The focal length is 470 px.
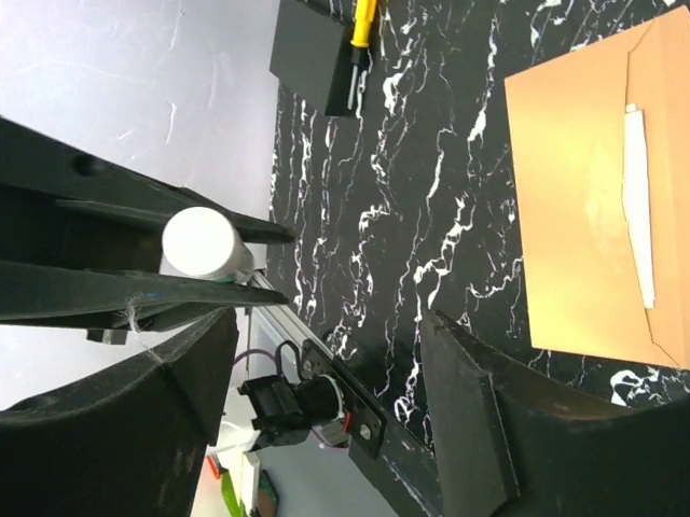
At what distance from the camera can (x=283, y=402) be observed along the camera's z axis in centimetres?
57.6

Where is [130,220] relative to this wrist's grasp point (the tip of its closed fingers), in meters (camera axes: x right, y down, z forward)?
(-0.077, -0.034, 0.034)

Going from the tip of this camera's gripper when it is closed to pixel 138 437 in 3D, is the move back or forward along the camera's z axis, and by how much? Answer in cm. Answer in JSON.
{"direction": "back", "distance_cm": 6.8}

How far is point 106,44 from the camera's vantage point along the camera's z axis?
1.945 ft

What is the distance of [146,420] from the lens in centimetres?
8.4

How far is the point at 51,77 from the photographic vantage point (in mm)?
575

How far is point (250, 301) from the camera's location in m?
0.18

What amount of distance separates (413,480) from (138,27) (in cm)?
66.2

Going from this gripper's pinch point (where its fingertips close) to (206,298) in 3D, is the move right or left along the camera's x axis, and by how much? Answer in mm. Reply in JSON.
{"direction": "left", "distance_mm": 46}

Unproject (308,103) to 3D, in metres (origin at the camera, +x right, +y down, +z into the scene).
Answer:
(-0.048, -0.208, 0.630)

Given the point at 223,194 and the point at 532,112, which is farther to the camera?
the point at 223,194

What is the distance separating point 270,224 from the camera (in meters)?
0.19

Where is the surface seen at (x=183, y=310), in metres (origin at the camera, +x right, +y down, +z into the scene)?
(-0.071, 0.023, 0.207)

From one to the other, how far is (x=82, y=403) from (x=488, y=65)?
398 mm

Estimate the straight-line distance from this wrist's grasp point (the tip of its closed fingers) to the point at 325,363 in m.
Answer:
0.54

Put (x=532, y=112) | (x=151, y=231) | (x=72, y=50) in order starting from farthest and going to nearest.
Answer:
1. (x=72, y=50)
2. (x=532, y=112)
3. (x=151, y=231)

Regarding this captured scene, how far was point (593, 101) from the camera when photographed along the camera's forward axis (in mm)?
319

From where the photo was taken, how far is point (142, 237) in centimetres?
21.4

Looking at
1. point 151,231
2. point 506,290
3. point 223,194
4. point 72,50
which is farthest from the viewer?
point 223,194

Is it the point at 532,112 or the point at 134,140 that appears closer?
the point at 532,112

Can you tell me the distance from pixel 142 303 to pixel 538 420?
14.9cm

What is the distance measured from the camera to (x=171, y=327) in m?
0.22

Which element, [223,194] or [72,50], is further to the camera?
[223,194]

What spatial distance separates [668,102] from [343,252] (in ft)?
1.29

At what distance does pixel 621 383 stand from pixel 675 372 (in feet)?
0.13

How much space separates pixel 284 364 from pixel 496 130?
553 mm

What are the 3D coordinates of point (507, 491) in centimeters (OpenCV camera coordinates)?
(2.6, 3.7, 7.4)
